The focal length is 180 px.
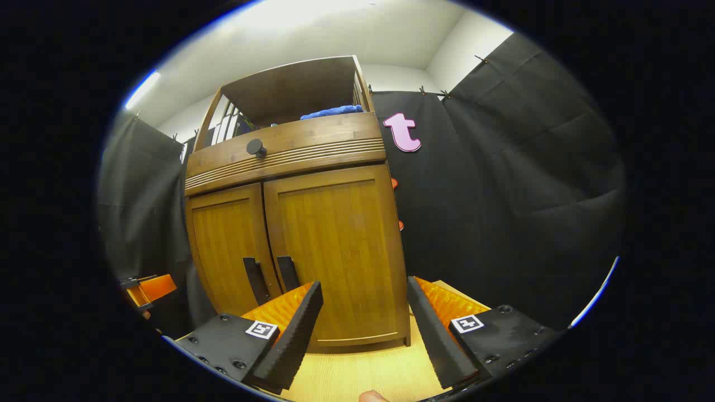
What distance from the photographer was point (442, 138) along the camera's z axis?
101.4 centimetres

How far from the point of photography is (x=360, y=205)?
1.112 ft

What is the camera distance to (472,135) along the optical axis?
87.5 centimetres

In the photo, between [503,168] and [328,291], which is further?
[503,168]

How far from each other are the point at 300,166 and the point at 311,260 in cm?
21.1

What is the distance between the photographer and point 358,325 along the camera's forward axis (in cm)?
31.5

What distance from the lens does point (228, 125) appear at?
1.436ft

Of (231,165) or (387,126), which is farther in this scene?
(387,126)

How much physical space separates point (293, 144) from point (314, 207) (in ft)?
0.534

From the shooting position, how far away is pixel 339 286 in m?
0.322

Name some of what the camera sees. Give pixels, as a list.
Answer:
- tabletop (357, 374)

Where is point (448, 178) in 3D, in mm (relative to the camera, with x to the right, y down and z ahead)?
(558, -188, 990)

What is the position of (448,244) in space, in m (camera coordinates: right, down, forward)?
(0.538, 0.268, 0.940)

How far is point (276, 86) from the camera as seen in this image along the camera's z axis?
57.7cm

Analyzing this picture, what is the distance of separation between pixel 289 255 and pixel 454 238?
95.3 centimetres

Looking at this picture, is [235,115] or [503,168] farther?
[503,168]

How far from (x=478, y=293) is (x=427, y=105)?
4.960ft

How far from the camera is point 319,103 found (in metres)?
0.760
